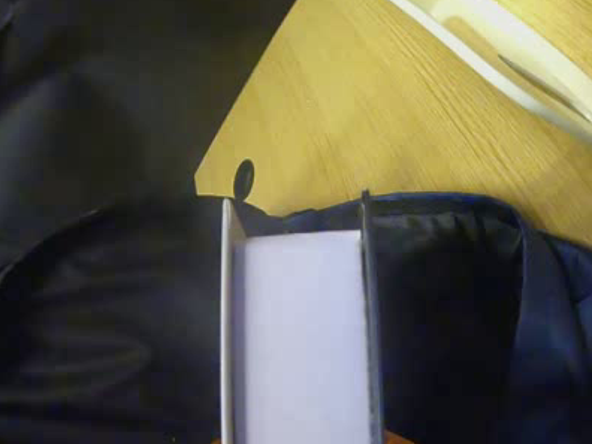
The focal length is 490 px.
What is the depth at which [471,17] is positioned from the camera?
0.296 meters

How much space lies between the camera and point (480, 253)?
237 millimetres

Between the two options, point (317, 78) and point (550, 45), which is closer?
point (550, 45)

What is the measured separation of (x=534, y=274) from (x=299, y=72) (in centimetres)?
38.4

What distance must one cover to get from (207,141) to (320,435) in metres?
0.596

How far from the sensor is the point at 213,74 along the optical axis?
0.567 meters

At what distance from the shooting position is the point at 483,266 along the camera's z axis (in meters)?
0.234

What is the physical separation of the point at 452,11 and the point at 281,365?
1.012 ft

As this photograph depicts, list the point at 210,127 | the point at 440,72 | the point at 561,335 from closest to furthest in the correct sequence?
the point at 561,335 < the point at 440,72 < the point at 210,127

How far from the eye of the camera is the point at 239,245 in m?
0.133

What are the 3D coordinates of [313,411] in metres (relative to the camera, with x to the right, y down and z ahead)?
(0.005, 0.054, 0.112)

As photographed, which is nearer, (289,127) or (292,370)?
(292,370)

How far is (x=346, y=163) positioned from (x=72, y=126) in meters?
0.333

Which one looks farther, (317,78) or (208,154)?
(208,154)

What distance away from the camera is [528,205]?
25.9 cm

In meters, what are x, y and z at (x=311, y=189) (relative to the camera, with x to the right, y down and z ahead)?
(0.015, -0.036, 0.463)

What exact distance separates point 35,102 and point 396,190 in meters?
0.408

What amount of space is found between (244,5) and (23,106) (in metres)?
0.285

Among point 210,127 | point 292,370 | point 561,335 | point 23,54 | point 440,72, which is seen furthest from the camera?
point 210,127

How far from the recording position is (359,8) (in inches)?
16.58

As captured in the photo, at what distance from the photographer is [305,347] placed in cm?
12.0

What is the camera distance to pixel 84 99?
50.1 cm

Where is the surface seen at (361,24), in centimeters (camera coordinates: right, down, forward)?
(6.2, -21.2, 41.7)
